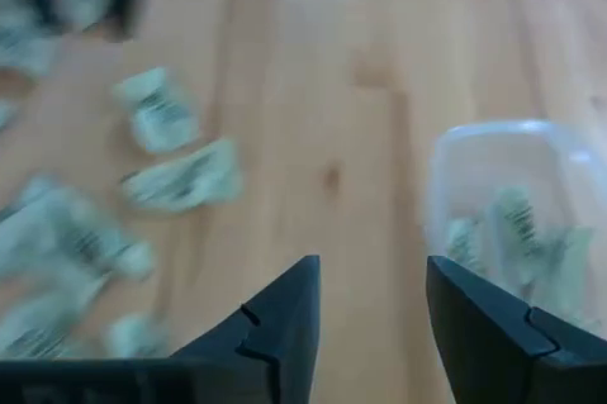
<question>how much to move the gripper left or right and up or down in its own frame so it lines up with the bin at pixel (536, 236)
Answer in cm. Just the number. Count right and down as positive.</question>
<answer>+9.3, +3.5</answer>
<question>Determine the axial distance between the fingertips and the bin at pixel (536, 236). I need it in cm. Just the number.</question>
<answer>10.5</answer>
